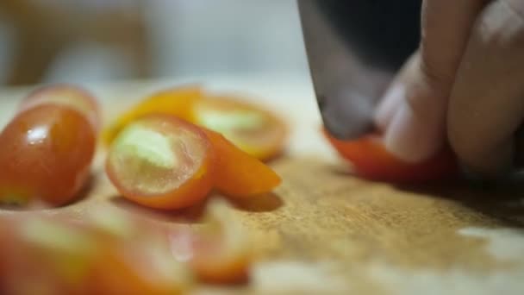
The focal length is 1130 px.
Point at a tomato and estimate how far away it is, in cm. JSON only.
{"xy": [389, 164], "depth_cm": 22.6}
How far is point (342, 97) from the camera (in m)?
0.230
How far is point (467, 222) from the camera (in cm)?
20.0
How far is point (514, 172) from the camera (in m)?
0.225
